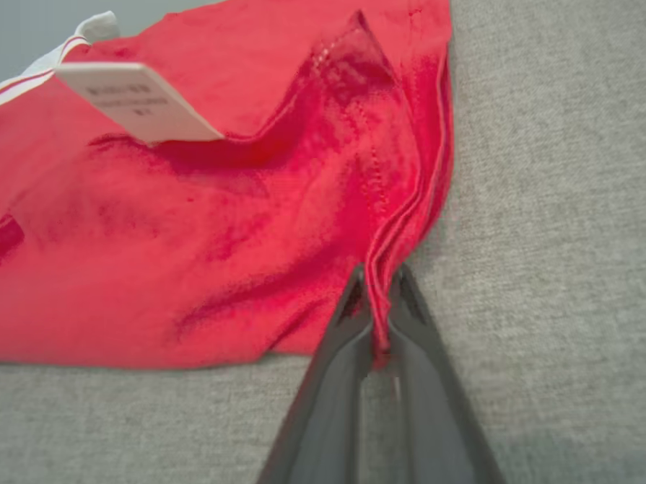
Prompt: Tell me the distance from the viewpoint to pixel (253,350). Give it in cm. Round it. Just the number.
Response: 10

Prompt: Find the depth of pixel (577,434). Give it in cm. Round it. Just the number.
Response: 7

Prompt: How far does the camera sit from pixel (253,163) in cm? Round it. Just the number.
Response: 12

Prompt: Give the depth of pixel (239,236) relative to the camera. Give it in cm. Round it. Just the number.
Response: 12

